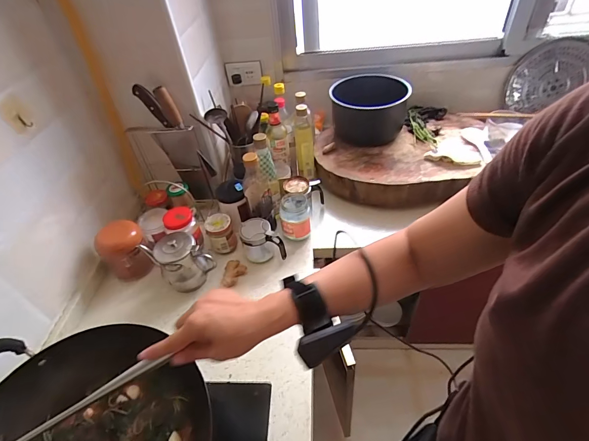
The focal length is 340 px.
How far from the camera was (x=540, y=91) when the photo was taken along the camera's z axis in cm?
107.5

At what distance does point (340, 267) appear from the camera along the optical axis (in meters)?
0.412

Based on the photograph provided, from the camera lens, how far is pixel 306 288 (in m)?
0.393

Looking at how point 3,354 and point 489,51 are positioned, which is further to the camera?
point 489,51

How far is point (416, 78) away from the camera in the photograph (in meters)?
1.108

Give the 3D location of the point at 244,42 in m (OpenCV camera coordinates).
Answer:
(-0.166, -0.591, 1.119)

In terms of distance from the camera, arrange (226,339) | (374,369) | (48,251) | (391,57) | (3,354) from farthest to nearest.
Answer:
(374,369), (391,57), (48,251), (3,354), (226,339)

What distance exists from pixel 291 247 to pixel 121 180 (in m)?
0.606

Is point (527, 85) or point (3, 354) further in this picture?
point (527, 85)

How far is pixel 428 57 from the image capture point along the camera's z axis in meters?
1.075

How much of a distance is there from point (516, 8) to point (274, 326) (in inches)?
44.76

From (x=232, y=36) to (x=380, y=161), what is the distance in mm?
614

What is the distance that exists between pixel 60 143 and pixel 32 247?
0.253 meters

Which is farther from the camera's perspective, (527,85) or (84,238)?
(527,85)

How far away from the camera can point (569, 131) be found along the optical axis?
0.764 feet

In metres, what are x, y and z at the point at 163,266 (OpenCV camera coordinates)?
(-0.297, 0.105, 0.764)

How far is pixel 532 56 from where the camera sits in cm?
101.8

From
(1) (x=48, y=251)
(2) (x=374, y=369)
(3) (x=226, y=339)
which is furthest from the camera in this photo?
(2) (x=374, y=369)

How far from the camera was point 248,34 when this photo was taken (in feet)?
3.588

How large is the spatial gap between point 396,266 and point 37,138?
0.776 metres

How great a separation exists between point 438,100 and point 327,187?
543mm

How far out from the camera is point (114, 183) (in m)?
1.071

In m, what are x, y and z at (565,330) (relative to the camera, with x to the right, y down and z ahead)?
(0.162, 0.066, 0.201)
